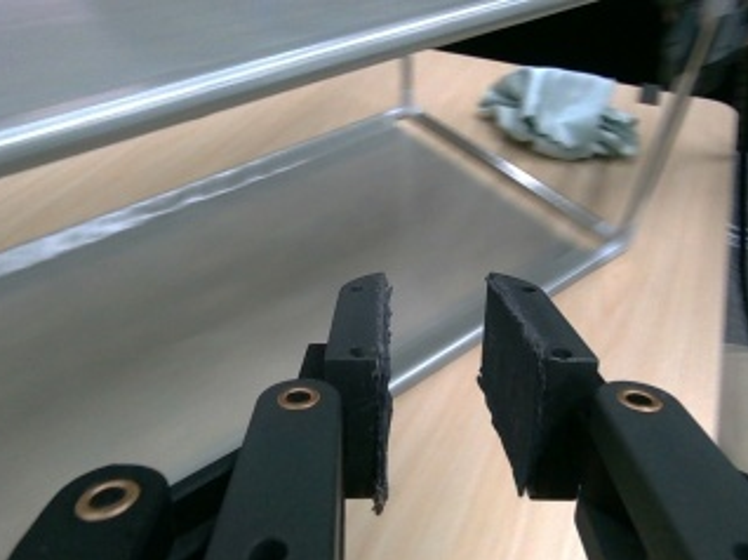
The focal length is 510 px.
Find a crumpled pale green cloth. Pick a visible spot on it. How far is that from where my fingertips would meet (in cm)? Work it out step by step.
Where the fingertips would meet: at (436, 316), depth ≈ 11.4 cm
Crumpled pale green cloth: at (558, 111), depth ≈ 48.2 cm
Forward = object depth − fingertip depth = 48.2 − 11.4 = 36.8 cm
Right of the fingertips ≈ 14.8 cm
Down from the fingertips ≈ -16.9 cm
Total distance = √(forward² + right² + down²) = √(36.8² + 14.8² + (-16.9)²) = 43.1 cm
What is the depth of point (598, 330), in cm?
32.6
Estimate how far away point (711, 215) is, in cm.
40.5
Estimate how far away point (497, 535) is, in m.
0.241
